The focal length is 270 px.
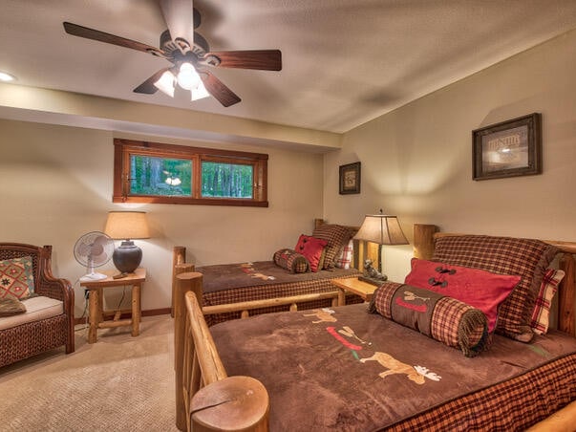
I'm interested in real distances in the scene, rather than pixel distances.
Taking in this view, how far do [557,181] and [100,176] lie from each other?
410 centimetres

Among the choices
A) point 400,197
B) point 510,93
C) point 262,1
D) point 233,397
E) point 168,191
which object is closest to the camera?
point 233,397

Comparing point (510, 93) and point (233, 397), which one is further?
point (510, 93)

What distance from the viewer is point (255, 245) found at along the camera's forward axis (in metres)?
3.81

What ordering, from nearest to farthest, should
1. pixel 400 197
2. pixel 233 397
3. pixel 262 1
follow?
pixel 233 397 → pixel 262 1 → pixel 400 197

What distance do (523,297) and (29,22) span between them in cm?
323

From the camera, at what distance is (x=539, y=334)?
1.46m

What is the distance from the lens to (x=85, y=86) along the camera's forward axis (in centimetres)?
237

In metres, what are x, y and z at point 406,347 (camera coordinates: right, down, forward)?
(0.57, 0.63, 1.29)

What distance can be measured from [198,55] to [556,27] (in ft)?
7.01

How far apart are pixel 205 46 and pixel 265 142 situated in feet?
6.27

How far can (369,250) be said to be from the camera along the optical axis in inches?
122

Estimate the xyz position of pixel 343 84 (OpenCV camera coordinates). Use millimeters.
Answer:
(487, -1161, 2356)

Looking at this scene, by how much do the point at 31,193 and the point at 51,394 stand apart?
210 cm

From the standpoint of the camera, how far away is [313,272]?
2.82m

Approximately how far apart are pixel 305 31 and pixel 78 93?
7.56ft

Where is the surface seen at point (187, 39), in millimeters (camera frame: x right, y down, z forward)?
(-540, -947, 1413)

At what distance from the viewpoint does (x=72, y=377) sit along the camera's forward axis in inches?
79.6

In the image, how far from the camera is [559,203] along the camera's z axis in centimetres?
166

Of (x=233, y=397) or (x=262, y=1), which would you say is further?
(x=262, y=1)

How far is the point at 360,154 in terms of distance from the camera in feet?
11.1

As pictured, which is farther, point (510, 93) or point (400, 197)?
point (400, 197)

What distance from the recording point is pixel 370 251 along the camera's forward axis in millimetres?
3075
